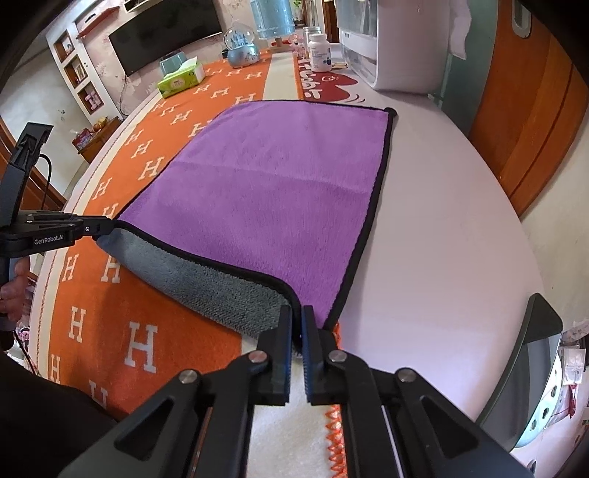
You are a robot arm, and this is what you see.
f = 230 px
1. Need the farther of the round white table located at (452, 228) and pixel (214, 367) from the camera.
The round white table located at (452, 228)
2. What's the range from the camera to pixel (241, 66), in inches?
19.9 inches
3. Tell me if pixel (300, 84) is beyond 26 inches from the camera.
No
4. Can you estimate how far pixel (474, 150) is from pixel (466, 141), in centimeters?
2.4 centimeters
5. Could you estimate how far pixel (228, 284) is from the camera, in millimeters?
160 millimeters
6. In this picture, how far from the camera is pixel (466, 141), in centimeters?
24.4 centimeters
